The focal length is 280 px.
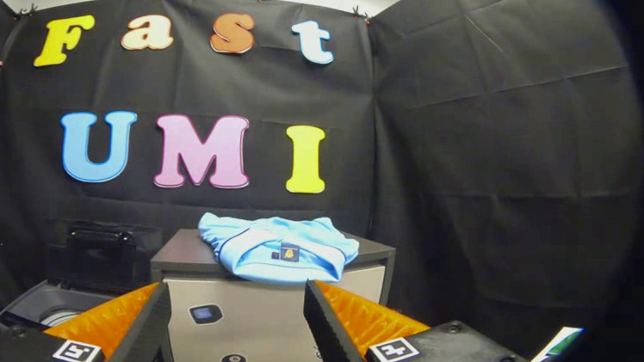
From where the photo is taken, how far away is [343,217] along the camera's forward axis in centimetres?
119.0

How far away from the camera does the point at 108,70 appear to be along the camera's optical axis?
807 mm

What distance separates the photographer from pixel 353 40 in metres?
1.27

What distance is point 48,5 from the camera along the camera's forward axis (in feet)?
2.08

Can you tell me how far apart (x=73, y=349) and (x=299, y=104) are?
1.17 metres

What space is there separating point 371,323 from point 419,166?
1046mm

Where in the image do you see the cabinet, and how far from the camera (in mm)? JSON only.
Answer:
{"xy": [243, 353], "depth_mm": 376}

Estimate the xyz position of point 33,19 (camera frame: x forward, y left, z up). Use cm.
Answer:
(58.4, 135.8, 96.8)

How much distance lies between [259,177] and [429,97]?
770mm

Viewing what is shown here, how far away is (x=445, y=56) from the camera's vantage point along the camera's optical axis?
94.9cm

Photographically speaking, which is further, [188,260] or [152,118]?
[152,118]

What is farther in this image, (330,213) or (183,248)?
(330,213)

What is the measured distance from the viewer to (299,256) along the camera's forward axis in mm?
387

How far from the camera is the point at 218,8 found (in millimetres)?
1006

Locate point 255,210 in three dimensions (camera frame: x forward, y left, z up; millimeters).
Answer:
(1034, 247, -128)

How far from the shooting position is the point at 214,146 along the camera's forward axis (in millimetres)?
982

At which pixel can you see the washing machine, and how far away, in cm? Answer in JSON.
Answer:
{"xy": [49, 306], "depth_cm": 37.3}

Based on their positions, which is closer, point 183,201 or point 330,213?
point 183,201

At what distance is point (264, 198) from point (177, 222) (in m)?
0.34
